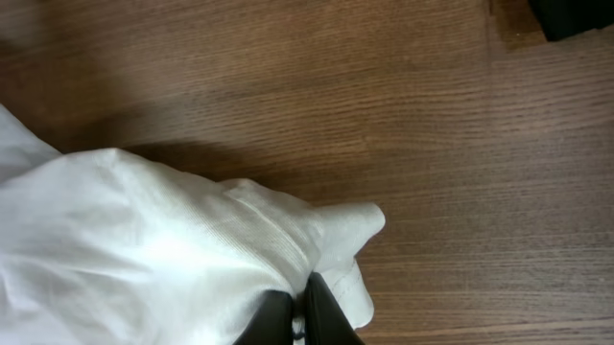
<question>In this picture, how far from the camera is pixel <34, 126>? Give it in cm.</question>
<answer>22.1</answer>
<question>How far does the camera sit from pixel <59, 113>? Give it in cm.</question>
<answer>21.7</answer>
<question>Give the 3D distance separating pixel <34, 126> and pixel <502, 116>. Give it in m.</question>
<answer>0.313</answer>
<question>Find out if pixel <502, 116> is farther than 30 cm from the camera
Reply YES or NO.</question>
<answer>NO</answer>
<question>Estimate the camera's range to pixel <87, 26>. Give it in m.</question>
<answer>0.207</answer>
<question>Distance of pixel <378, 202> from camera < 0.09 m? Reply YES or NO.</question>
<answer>NO</answer>
